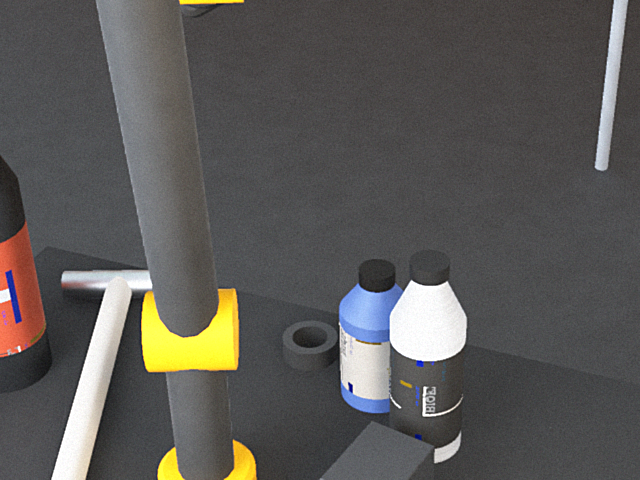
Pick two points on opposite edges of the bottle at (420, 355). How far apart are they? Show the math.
True span ≈ 5.6 cm
Endpoints: (390, 355), (464, 356)
Span in the image = √((464 - 390)² + (356 - 355)²) = 74 px
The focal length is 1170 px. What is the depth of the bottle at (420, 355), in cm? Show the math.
Depth = focal length × true span / span in the image = 1170 × 5.6 / 74 = 88.5 cm
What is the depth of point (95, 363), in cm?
101.4
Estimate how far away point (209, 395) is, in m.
0.828
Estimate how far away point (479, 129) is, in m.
2.872
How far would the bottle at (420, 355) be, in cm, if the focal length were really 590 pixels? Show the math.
Depth = focal length × true span / span in the image = 590 × 5.6 / 74 = 44.6 cm
